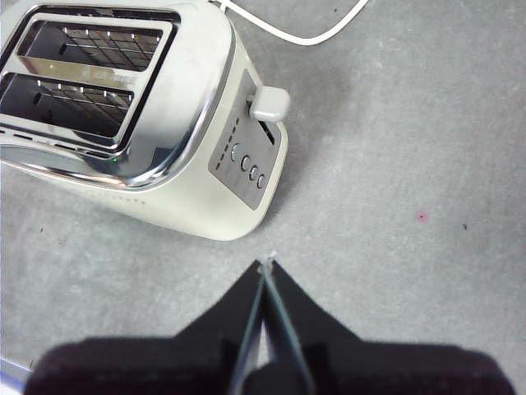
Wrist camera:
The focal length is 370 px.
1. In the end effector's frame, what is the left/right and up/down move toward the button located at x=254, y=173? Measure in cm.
left: 1.4 cm, down: 2.8 cm
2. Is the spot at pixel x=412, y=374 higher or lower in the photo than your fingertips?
lower
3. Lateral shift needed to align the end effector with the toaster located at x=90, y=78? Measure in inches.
left: 5.3 in
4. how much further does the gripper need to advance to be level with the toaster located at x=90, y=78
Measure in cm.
18.9 cm
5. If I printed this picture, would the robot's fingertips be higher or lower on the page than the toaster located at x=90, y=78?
lower
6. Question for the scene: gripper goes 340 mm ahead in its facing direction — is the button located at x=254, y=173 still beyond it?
nope
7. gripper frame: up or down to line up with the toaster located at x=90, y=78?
up
